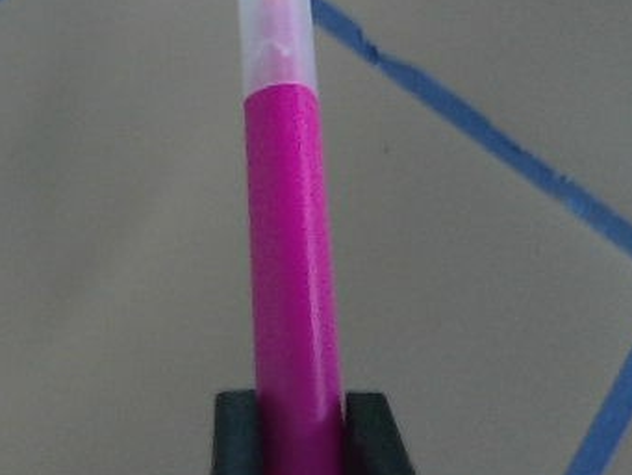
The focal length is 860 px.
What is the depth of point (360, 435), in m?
0.141
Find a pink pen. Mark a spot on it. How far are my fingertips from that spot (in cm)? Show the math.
Where the fingertips would meet: pixel (300, 450), depth ≈ 16.0 cm
Pink pen: pixel (297, 370), depth ≈ 14.7 cm
Forward = object depth − fingertip depth = 14.7 − 16.0 = -1.3 cm
Right of the fingertips ≈ -0.2 cm
Down from the fingertips ≈ -1.8 cm
Distance = √(forward² + right² + down²) = √((-1.3)² + (-0.2)² + (-1.8)²) = 2.2 cm
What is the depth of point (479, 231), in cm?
28.1
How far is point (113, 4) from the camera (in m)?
0.290
